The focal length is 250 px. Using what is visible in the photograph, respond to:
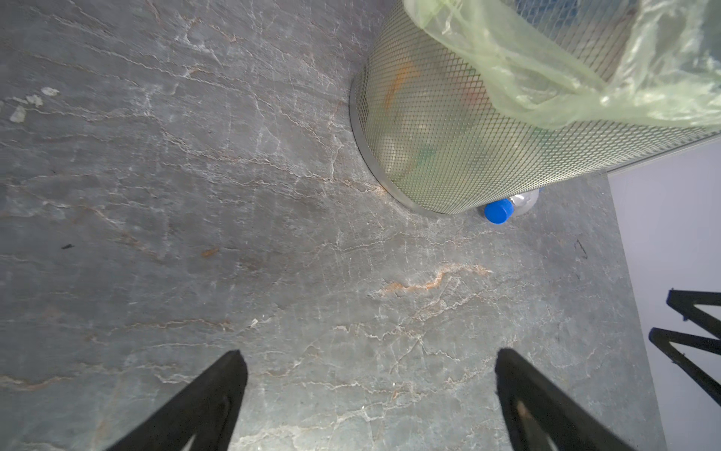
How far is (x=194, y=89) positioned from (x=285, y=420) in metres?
0.250

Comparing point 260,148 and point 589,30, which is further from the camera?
point 260,148

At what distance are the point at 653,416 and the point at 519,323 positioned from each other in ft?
1.381

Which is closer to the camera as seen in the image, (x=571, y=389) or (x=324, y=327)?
(x=324, y=327)

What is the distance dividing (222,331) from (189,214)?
0.082 meters

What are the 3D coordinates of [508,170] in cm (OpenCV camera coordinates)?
(10.8, -3.6, 19.2)

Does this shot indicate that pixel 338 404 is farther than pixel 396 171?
No

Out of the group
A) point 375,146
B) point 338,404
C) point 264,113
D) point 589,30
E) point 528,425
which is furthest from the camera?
point 375,146

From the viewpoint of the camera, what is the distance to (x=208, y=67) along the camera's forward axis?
0.713 ft

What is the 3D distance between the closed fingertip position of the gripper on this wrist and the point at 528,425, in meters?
0.054

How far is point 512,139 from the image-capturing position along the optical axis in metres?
0.171

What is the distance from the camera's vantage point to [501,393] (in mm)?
90

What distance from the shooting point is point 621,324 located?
1.651ft

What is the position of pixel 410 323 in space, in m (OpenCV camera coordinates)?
(0.046, 0.095, 0.255)

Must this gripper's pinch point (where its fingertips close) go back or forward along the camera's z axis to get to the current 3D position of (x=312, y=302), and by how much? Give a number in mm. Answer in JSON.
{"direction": "forward", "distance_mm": 119}

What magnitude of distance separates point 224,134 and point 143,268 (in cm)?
11.0

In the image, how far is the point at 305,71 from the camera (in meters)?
0.267

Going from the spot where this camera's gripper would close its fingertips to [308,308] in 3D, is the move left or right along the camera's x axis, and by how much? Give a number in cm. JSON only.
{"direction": "left", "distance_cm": 4.6}

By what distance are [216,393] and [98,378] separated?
127 millimetres

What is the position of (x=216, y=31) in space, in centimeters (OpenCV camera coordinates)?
(-13.5, -16.1, 22.9)

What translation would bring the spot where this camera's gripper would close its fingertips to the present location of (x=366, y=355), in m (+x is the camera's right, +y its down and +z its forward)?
(0.002, 0.059, 0.131)

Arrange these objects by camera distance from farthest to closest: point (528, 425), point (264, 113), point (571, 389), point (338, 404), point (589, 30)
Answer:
point (571, 389)
point (264, 113)
point (338, 404)
point (589, 30)
point (528, 425)

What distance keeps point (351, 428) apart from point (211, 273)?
157 millimetres

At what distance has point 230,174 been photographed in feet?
0.672

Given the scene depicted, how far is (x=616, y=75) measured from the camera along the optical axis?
0.098m

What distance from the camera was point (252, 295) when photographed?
192 mm

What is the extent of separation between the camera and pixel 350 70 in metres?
0.299
